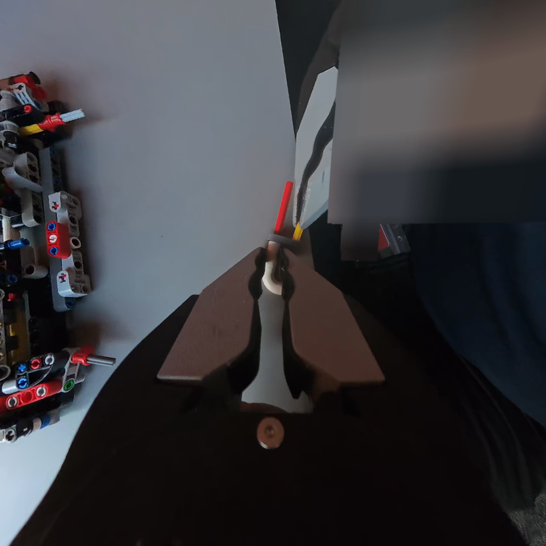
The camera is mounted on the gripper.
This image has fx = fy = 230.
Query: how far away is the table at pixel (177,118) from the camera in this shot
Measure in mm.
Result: 174
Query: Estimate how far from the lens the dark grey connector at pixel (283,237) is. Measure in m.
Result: 0.143
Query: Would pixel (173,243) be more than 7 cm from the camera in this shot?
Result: Yes
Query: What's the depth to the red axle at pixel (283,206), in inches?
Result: 6.0
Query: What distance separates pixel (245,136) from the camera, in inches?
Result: 6.7
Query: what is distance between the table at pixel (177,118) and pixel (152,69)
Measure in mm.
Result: 50
